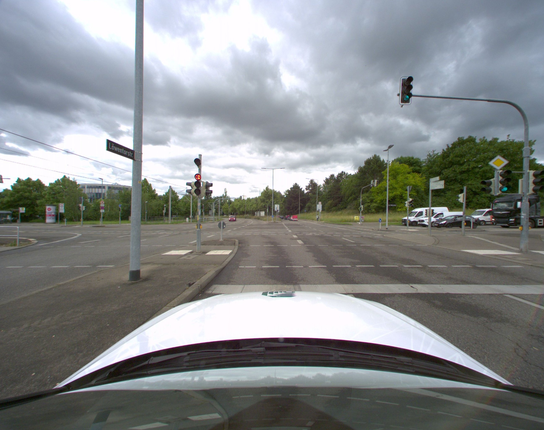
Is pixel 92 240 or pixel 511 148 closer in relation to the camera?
pixel 92 240

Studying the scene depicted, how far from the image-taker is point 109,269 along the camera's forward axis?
5.48m

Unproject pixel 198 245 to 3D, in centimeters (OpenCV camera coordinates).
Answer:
(-359, 150, 1008)

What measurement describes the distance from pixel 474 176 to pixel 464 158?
4122mm

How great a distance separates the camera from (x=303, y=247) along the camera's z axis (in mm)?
9219

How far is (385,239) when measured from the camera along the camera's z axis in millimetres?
11899

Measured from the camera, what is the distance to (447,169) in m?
44.4

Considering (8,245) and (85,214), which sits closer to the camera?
(8,245)

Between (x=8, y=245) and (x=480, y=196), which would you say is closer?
(x=8, y=245)

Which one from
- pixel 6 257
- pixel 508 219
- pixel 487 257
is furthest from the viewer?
pixel 508 219

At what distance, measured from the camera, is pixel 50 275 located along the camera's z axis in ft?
17.5

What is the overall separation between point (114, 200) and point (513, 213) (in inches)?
2650

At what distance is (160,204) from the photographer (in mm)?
63959

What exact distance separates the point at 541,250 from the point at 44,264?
1792cm

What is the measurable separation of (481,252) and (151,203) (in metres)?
59.1

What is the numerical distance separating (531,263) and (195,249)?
37.4ft

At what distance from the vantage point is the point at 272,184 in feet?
141

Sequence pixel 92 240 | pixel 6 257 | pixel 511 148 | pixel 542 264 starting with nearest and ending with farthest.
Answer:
pixel 542 264, pixel 6 257, pixel 92 240, pixel 511 148

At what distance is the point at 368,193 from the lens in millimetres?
48252

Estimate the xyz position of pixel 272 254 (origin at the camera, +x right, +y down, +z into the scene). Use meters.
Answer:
(0.04, 1.50, 7.76)

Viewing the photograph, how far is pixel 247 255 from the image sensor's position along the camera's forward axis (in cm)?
775

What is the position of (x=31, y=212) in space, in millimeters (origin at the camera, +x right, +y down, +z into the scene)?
(-62160, -728, 53866)

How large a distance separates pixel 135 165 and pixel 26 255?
27.3 feet
